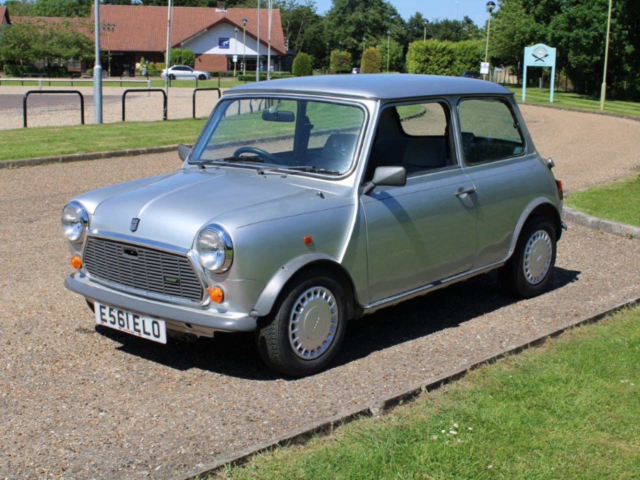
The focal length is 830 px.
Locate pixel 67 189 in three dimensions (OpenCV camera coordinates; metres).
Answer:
(-3.64, -0.73, 12.02)

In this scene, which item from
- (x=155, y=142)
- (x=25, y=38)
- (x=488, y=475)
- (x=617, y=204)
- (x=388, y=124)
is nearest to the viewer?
(x=488, y=475)

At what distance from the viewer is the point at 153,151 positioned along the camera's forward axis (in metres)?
16.1

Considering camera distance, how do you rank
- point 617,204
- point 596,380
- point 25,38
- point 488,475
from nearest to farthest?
point 488,475
point 596,380
point 617,204
point 25,38

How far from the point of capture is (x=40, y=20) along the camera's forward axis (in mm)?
76062

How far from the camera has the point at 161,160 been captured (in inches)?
595

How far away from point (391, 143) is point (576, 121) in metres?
23.4

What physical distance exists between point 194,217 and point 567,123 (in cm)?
2401

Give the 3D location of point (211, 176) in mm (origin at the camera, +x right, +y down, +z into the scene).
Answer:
(-752, -441, 5770)

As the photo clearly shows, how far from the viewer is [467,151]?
6.45 meters

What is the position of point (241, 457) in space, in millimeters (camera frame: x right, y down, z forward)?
(-374, 1038, 3979)

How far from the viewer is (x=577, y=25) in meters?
47.2

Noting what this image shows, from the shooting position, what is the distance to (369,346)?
5930mm

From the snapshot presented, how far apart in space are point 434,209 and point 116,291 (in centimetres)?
228

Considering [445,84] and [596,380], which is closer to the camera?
[596,380]

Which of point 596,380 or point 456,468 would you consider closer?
point 456,468

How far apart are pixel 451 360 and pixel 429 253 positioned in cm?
80

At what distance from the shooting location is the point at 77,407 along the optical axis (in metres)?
4.73

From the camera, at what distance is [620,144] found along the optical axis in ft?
68.6

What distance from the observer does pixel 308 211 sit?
512 cm

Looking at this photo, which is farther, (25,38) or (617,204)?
(25,38)

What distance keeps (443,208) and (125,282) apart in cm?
232

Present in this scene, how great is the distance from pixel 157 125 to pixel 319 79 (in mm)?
15108
